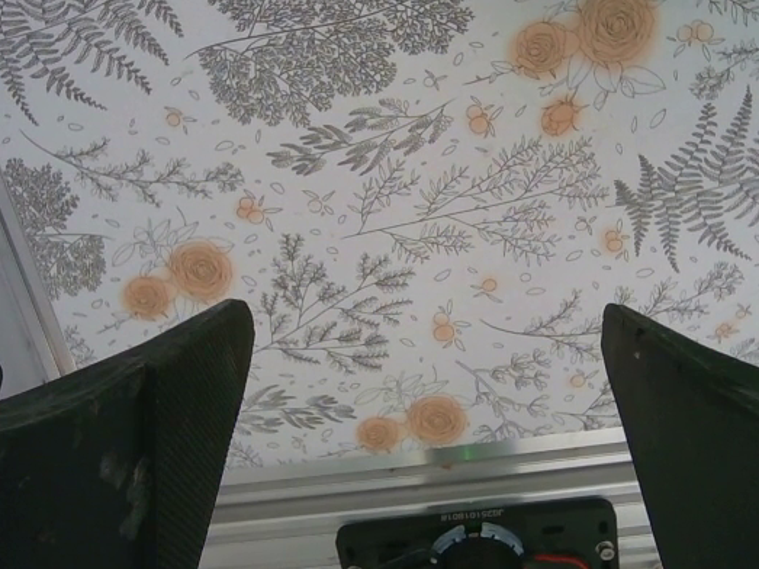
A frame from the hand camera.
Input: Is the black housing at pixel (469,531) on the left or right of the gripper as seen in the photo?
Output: right
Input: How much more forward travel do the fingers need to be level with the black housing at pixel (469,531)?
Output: 2.0 cm
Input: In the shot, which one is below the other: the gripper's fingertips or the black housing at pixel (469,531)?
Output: the black housing at pixel (469,531)
